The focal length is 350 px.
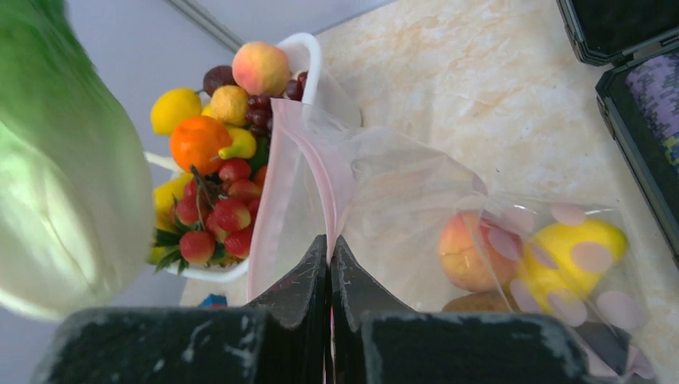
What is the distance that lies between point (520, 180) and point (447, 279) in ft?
0.481

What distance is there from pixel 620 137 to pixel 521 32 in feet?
0.690

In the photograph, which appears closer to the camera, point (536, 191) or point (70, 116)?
point (70, 116)

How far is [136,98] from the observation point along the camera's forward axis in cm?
69.0

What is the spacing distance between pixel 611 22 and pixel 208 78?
1.657 feet

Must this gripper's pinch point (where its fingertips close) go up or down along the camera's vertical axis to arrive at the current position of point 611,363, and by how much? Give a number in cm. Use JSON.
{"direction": "down", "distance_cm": 10.8}

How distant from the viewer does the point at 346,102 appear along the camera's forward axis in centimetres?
51.3

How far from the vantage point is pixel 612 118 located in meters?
0.294

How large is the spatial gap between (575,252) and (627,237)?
5.2 cm

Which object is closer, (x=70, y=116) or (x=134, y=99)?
(x=70, y=116)

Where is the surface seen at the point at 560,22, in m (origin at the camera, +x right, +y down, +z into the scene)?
(0.261, -0.205, 0.405)

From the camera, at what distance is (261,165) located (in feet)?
1.573

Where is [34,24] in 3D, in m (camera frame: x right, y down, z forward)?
(-0.135, -0.075, 0.151)

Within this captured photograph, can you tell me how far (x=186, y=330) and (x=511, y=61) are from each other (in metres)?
0.490

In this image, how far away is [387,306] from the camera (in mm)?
77

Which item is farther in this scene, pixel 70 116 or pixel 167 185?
pixel 167 185

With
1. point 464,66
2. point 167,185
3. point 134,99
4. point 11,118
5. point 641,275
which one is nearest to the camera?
point 11,118

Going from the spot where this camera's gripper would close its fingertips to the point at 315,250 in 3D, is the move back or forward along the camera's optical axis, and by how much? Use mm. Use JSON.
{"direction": "back", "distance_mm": 25}

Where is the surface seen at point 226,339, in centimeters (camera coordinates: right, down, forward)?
(-1.0, 1.3, 3.1)

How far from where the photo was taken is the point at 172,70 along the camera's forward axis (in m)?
0.746

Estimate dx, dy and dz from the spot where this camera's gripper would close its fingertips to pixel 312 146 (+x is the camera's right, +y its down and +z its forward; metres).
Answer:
(-0.009, -0.043, 0.013)

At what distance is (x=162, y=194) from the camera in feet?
1.629

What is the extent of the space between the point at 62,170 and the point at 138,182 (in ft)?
0.138

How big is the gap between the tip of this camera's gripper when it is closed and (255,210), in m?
0.265

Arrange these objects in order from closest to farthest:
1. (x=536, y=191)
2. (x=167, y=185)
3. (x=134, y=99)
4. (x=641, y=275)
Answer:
(x=641, y=275) → (x=536, y=191) → (x=167, y=185) → (x=134, y=99)

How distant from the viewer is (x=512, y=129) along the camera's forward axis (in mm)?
395

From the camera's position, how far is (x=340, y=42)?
66.7cm
